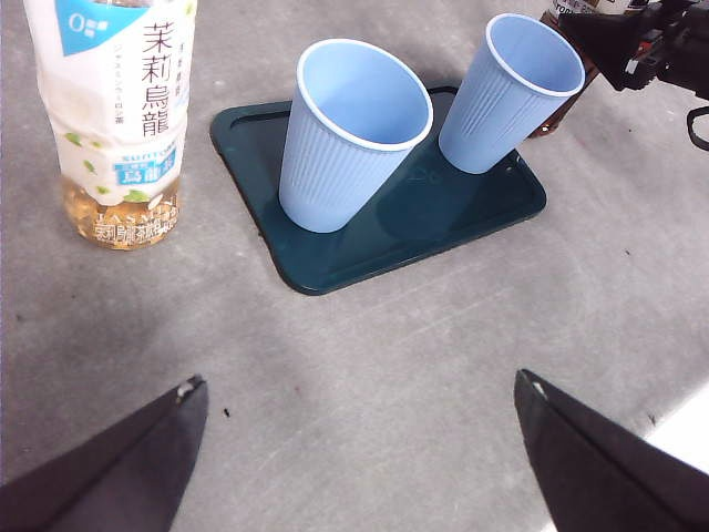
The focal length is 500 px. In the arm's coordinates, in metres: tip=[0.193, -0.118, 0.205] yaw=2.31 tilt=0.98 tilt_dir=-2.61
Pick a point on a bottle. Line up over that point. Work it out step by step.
Bottle: pixel (114, 58)
Going straight down, the gripper lands at: (264, 508)
Error right in the image ≈ -0.090 m
Error up in the image ≈ 0.128 m
Image right, in the arm's axes = (cos(yaw), sin(yaw)) = (cos(2.31), sin(2.31)) = (-0.674, 0.739)
Image up, in the arm's axes = (-sin(yaw), cos(yaw)) = (-0.739, -0.674)
Move = error right × image right + error up × image up = -0.090 × (-0.674, 0.739) + 0.128 × (-0.739, -0.674) = (-0.034, -0.153) m
Target = tip + move = (0.193, -0.118) + (-0.034, -0.153) = (0.159, -0.271) m
Length of the move = √((-0.034)² + (-0.153)²) = 0.157 m
Already lined up (within 0.02 m)? 0.157 ≥ 0.02, so no
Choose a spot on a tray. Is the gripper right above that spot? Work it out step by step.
Tray: pixel (432, 207)
Going straight down, the gripper lands at: (264, 508)
Error right in the image ≈ 0.112 m
Error up in the image ≈ 0.225 m
Image right, in the arm's axes = (cos(yaw), sin(yaw)) = (cos(2.31), sin(2.31)) = (-0.674, 0.739)
Image up, in the arm's axes = (-sin(yaw), cos(yaw)) = (-0.739, -0.674)
Move = error right × image right + error up × image up = 0.112 × (-0.674, 0.739) + 0.225 × (-0.739, -0.674) = (-0.242, -0.069) m
Target = tip + move = (0.193, -0.118) + (-0.242, -0.069) = (-0.049, -0.187) m
Length of the move = √((-0.242)² + (-0.069)²) = 0.252 m
Lined up (within 0.02 m)? 0.252 ≥ 0.02, so no
